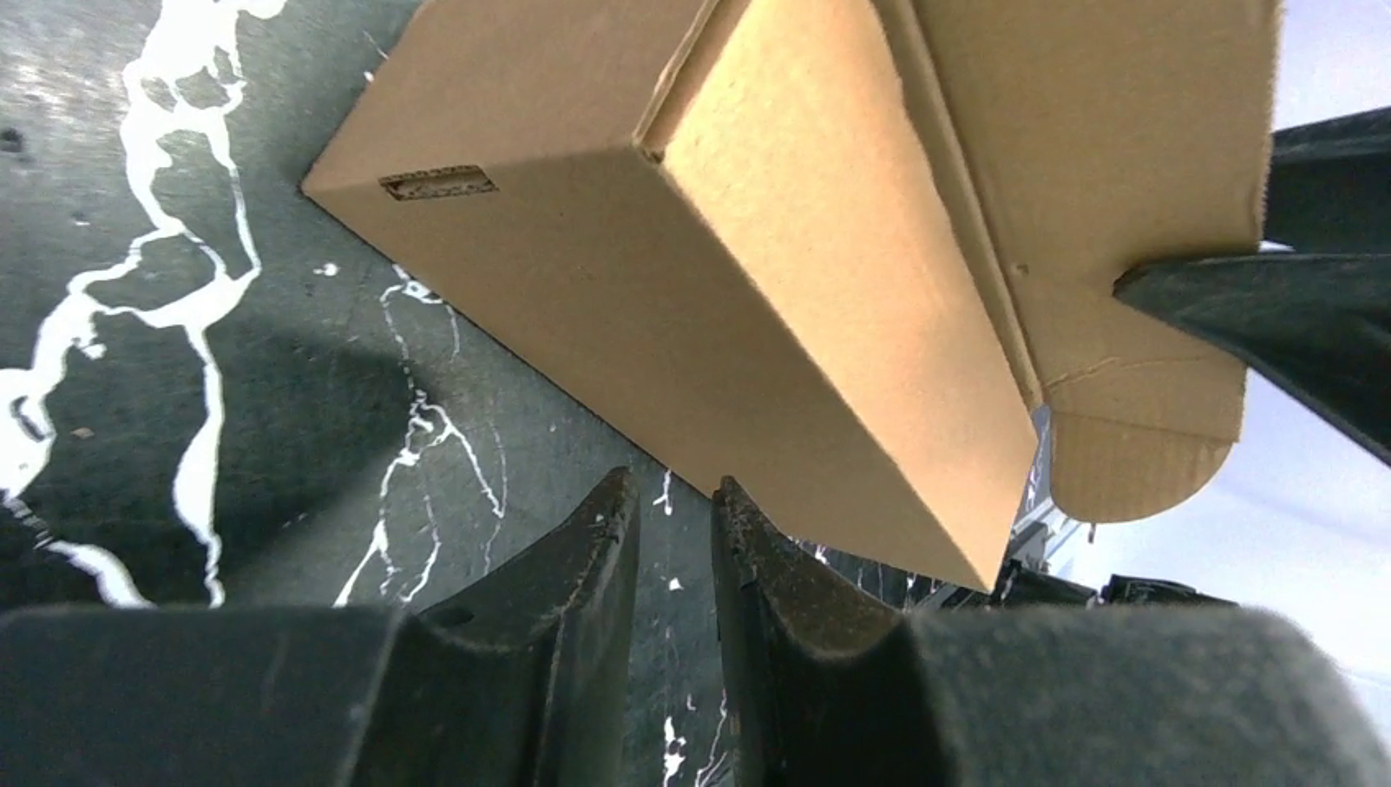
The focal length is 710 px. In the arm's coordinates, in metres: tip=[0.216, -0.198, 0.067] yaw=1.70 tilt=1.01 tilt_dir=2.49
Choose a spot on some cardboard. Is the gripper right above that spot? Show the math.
Cardboard: pixel (635, 168)
Where the gripper would land: (516, 436)
Gap right in the image ≈ -0.044 m (measured in the arm's xy plane; from this camera angle, the point appears right of the landing spot)
Gap up in the image ≈ 0.059 m
Image right, in the arm's axes = (cos(yaw), sin(yaw)) = (cos(1.70), sin(1.70)) = (-0.129, 0.992)
Image up, in the arm's axes = (-sin(yaw), cos(yaw)) = (-0.992, -0.129)
Move = gap right × image right + gap up × image up = -0.044 × (-0.129, 0.992) + 0.059 × (-0.992, -0.129) = (-0.053, -0.051) m
Goal = tip + move = (0.216, -0.198) + (-0.053, -0.051) = (0.163, -0.249) m
Distance to move = √((-0.053)² + (-0.051)²) = 0.074 m
Lined up (within 0.02 m)? 0.074 ≥ 0.02, so no
